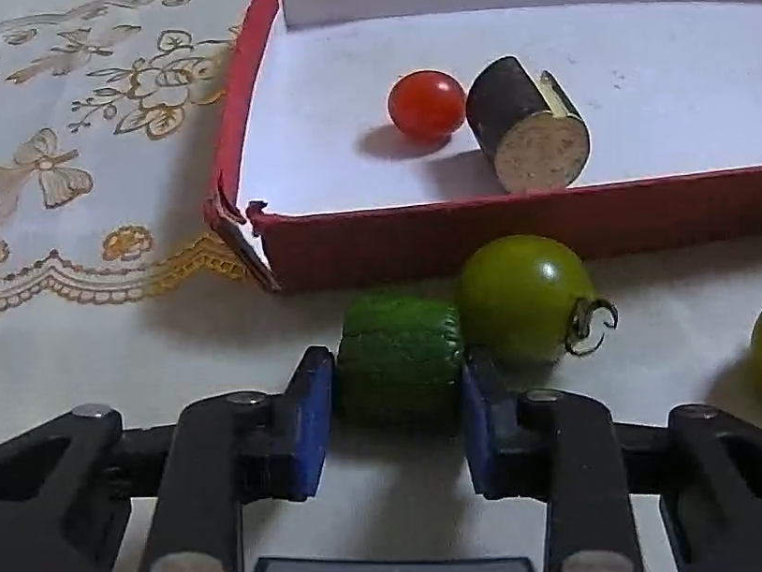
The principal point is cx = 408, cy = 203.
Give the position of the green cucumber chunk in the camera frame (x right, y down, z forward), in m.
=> (0.001, 0.034, 0.144)
